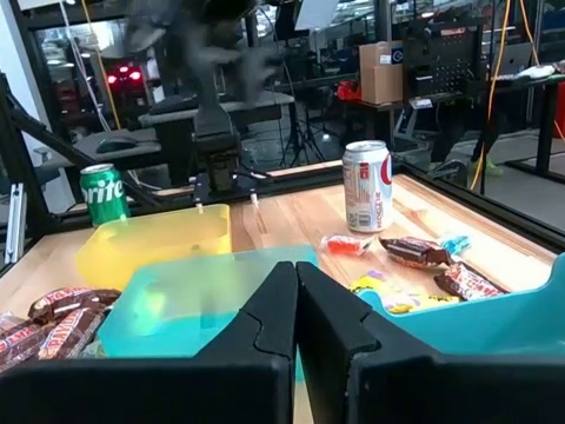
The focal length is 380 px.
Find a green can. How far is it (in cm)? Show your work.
Location: (102, 187)
Edge pixels: (85, 199), (122, 187)
Size in the image = √((122 - 85)² + (199 - 187)²) = 39 px
Real size ≈ 6.2 cm
Distance = focal length × real size / size in the image = 380 × 6.2 / 39 = 60.4 cm
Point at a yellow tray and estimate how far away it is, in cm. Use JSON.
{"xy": [133, 242], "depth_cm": 55.5}
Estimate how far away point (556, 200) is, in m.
2.449
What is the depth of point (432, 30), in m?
2.104
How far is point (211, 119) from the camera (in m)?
0.709
